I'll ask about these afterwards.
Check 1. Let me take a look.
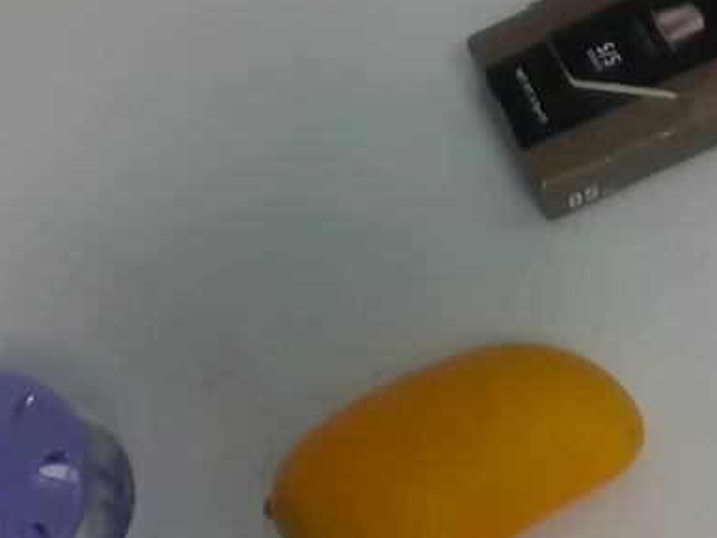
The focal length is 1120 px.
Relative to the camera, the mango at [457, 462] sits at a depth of 13.2 in.
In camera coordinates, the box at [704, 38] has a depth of 14.8 in.
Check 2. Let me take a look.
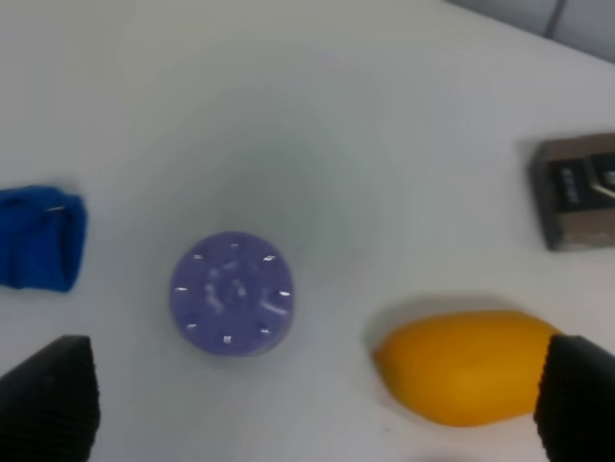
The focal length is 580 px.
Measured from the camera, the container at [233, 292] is 13.5 in away.
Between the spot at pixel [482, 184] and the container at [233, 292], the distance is 7.6 in.
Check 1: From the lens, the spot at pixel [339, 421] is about 13.9 in away.
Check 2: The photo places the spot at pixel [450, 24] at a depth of 17.9 in.
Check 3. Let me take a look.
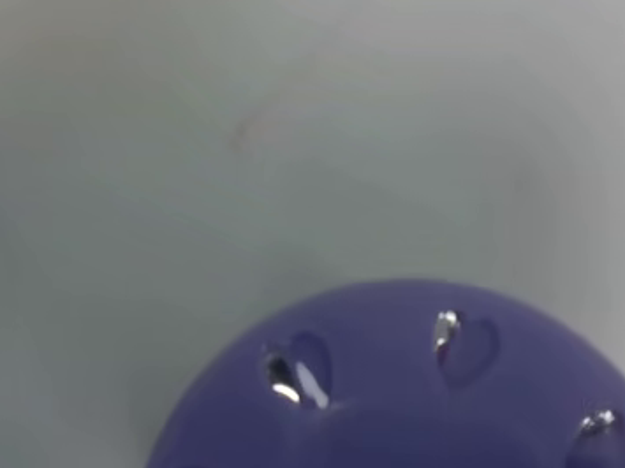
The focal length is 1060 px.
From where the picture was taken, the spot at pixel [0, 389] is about 7.2 in away.
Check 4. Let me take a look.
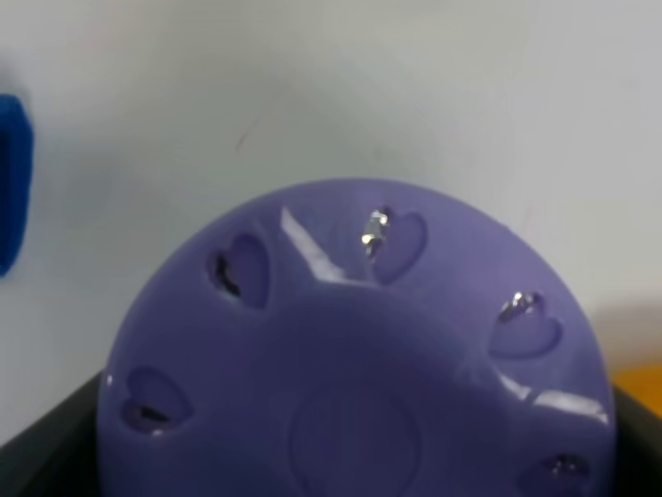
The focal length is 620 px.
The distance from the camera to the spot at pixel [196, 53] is 9.9 in.
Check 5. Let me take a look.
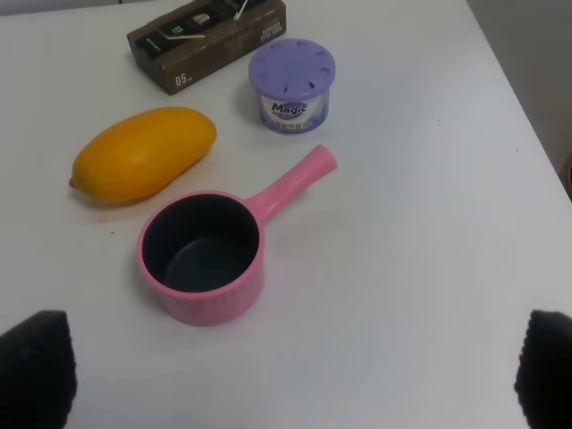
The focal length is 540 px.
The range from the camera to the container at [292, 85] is 17.9 in.
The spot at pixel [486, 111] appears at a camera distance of 19.9 in.
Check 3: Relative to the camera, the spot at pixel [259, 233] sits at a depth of 7.5 in.
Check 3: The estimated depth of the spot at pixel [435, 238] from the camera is 7.6 in.
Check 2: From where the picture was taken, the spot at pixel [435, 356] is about 12.6 in away.
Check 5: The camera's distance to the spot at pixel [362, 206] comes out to 17.5 in.
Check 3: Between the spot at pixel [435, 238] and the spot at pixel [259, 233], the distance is 1.3 in.
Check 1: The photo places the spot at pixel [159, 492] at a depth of 16.1 in.
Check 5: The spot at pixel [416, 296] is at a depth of 15.6 in.
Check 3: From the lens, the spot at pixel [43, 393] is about 7.3 in away.
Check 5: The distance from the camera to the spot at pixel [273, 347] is 14.8 in.
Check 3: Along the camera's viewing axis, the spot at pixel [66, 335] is 7.3 in out.
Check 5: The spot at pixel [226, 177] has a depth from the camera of 18.4 in.
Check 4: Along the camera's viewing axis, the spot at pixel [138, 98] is 9.8 in out.
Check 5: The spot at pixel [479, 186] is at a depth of 17.9 in.
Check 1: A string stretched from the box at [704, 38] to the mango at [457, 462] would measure 6.6 in.
